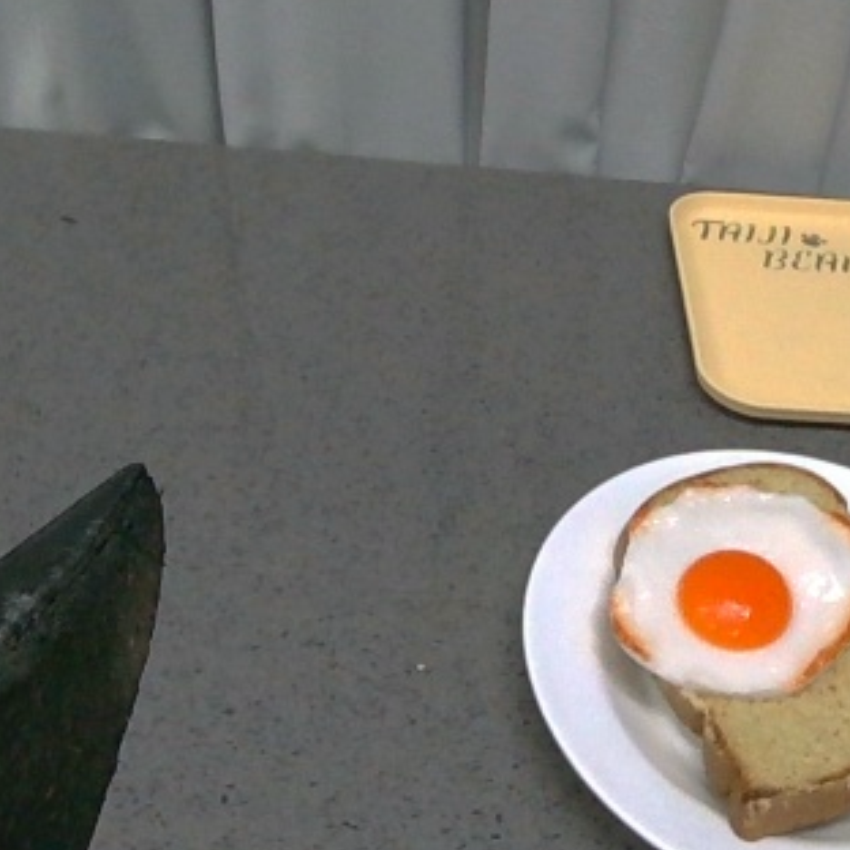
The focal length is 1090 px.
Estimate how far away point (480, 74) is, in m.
0.752
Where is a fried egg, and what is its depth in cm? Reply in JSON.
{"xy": [742, 584], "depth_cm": 38.1}
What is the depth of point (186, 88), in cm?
77.6
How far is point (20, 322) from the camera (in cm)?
58.9
